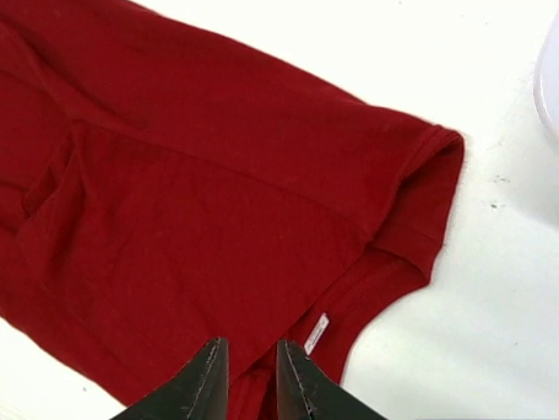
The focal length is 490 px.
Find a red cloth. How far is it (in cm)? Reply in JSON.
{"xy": [136, 184], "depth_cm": 33.5}
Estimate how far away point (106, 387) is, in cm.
35.0
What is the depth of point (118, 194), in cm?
33.7
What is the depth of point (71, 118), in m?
0.33
